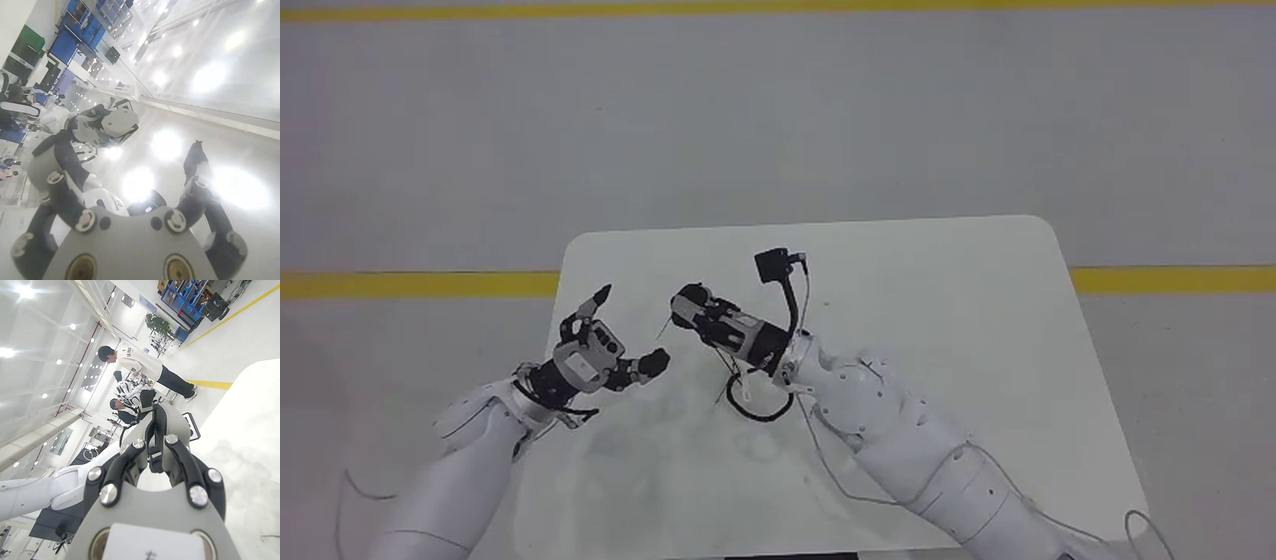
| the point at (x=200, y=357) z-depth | 7.7 feet. |
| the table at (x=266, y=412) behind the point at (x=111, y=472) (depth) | 0.6 feet. |
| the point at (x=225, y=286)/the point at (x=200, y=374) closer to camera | The point at (x=200, y=374). |
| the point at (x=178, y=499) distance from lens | 0.2 feet. |
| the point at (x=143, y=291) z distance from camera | 11.3 feet. |
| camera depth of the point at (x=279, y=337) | 3.1 feet. |
